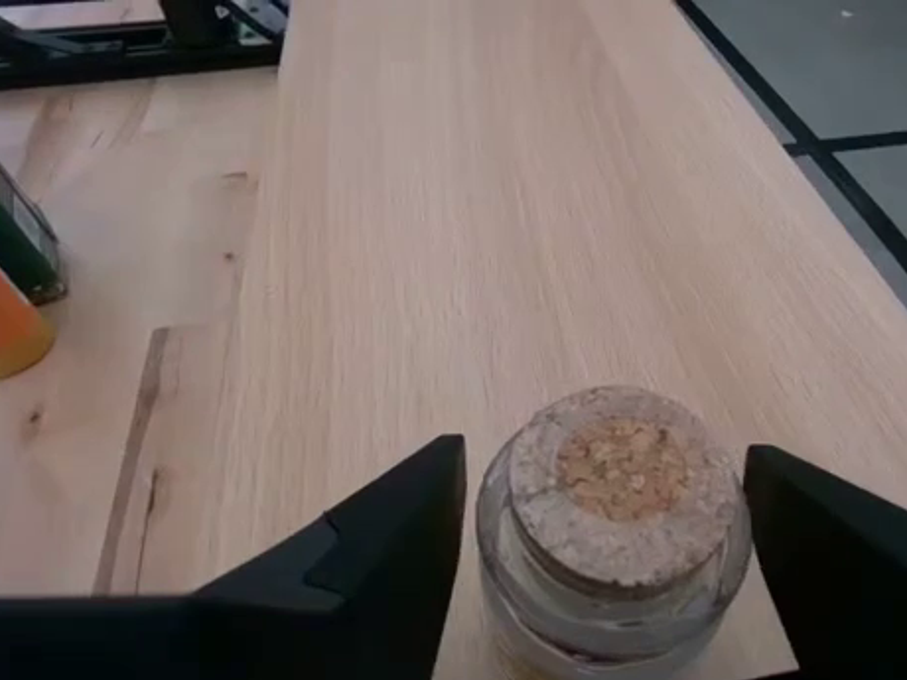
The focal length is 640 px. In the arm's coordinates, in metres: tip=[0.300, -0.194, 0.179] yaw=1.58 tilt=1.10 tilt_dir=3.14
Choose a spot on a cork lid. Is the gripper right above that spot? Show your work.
Cork lid: pixel (604, 517)
Where the gripper would land: (610, 468)
Offset right in the picture ≈ -0.002 m
Offset up in the picture ≈ -0.016 m
Picture right, in the arm's axes = (cos(yaw), sin(yaw)) = (cos(1.58), sin(1.58)) = (-0.009, 1.000)
Picture up, in the arm's axes = (-sin(yaw), cos(yaw)) = (-1.000, -0.009)
Move = offset right × picture right + offset up × picture up = -0.002 × (-0.009, 1.000) + (-0.016) × (-1.000, -0.009) = (0.016, -0.002) m
New position = tip + move = (0.300, -0.194) + (0.016, -0.002) = (0.316, -0.196) m
Distance to move = √(0.016² + (-0.002)²) = 0.016 m
Lined up (within 0.02 m)? 0.016 < 0.02, so yes
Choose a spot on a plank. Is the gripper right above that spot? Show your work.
Plank: pixel (488, 178)
Where the gripper would land: (610, 468)
Offset right in the picture ≈ -0.032 m
Offset up in the picture ≈ 0.145 m
Picture right, in the arm's axes = (cos(yaw), sin(yaw)) = (cos(1.58), sin(1.58)) = (-0.009, 1.000)
Picture up, in the arm's axes = (-sin(yaw), cos(yaw)) = (-1.000, -0.009)
Move = offset right × picture right + offset up × picture up = -0.032 × (-0.009, 1.000) + 0.145 × (-1.000, -0.009) = (-0.145, -0.033) m
New position = tip + move = (0.300, -0.194) + (-0.145, -0.033) = (0.155, -0.227) m
Distance to move = √((-0.145)² + (-0.033)²) = 0.149 m
Lined up (within 0.02 m)? 0.149 ≥ 0.02, so no
